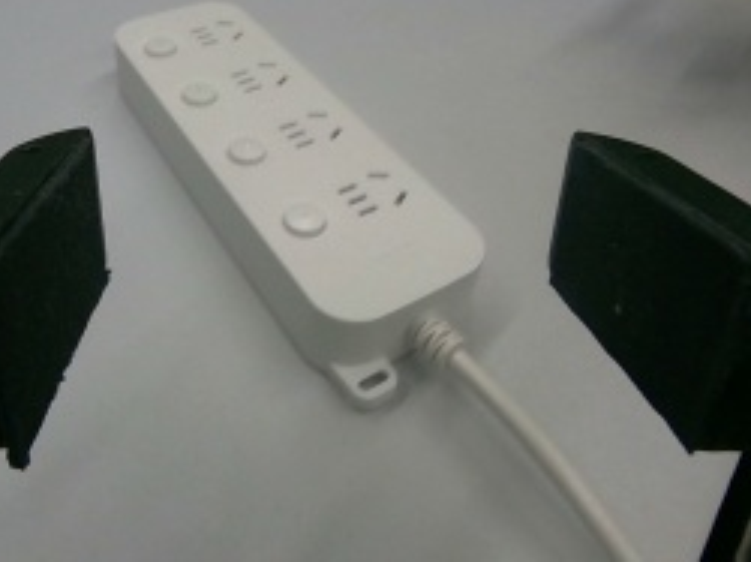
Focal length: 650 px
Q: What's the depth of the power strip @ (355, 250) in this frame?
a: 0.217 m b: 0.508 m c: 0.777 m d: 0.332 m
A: a: 0.217 m
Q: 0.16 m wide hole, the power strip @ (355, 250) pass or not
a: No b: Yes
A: b: Yes
